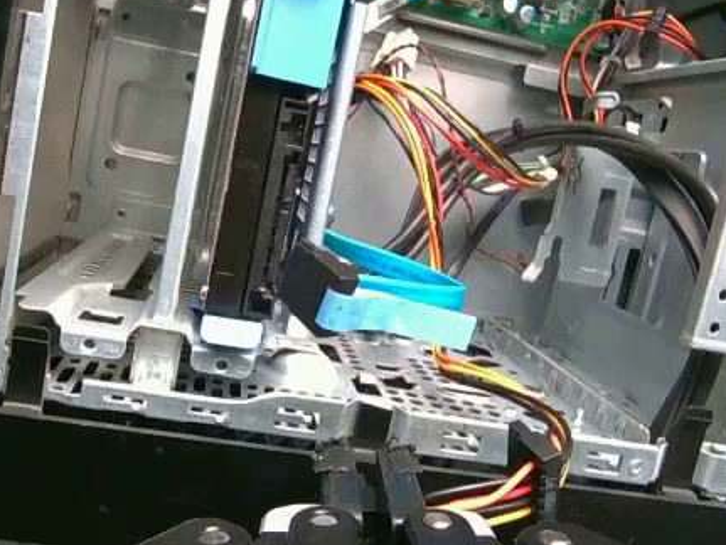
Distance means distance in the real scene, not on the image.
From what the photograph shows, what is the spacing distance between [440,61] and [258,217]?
0.19 m

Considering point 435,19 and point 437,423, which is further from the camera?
point 435,19

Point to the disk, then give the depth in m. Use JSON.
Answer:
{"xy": [265, 197], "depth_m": 0.182}

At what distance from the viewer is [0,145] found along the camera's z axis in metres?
0.15

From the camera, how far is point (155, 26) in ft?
1.00

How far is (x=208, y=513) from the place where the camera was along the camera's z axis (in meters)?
0.18

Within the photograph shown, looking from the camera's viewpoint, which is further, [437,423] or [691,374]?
[691,374]

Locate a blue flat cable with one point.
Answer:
(389, 296)

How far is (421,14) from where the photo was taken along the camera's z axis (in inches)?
12.52

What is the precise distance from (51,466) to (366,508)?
0.09 m

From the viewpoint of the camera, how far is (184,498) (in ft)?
0.57

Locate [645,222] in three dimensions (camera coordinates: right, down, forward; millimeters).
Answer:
(149, -27, 362)

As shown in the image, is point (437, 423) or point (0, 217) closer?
point (0, 217)

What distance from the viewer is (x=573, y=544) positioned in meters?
0.12

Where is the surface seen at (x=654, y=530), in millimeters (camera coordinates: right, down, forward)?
(84, 75, 204)

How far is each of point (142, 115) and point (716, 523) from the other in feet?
0.92

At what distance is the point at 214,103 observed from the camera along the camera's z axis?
6.98 inches

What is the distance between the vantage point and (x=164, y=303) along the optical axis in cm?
18.2

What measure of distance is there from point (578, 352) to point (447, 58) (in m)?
0.16
